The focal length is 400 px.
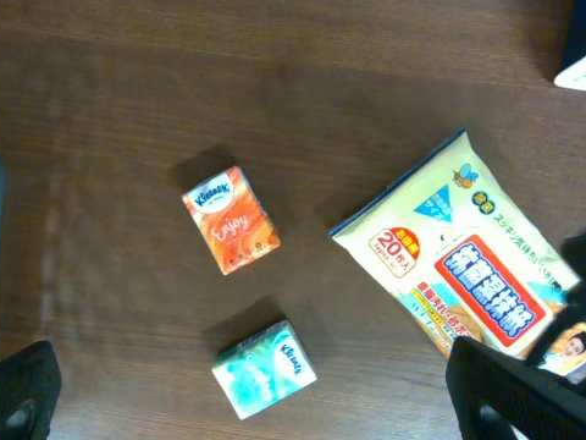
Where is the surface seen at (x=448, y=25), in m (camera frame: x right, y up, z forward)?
(0.130, 0.164, 0.344)

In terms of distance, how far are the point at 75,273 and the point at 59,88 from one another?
0.16 metres

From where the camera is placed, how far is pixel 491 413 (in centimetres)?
8.6

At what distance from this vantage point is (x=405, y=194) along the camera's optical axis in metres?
0.33

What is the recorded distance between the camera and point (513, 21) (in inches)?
13.67

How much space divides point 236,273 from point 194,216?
66 mm

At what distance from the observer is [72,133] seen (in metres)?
0.33

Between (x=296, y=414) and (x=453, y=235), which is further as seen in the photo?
(x=296, y=414)

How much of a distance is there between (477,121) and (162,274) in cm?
30.2

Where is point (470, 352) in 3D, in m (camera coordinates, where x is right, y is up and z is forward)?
(0.039, -0.029, 0.091)

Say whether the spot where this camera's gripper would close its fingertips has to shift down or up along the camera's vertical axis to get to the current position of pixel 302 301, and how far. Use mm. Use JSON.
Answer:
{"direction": "down", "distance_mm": 38}

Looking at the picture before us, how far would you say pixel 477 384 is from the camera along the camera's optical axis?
3.45 inches

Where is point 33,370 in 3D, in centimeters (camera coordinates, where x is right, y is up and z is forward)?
(-5.6, -3.2, 8.0)

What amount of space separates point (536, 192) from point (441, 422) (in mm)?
219

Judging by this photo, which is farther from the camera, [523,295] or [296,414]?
[296,414]

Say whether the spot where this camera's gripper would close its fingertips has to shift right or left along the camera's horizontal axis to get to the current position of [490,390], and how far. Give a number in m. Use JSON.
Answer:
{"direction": "right", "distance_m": 0.049}

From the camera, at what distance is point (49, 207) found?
334mm

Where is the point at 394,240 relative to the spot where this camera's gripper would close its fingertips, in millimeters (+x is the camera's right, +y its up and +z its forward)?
(92, 17, 237)

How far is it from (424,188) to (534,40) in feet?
0.52

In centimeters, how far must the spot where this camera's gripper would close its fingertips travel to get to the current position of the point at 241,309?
26.2

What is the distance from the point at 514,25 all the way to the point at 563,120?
3.55 inches

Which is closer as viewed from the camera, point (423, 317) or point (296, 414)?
point (423, 317)

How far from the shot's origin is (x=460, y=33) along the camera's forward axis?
13.60 inches

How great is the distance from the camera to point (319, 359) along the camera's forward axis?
357mm

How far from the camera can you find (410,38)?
1.127 ft
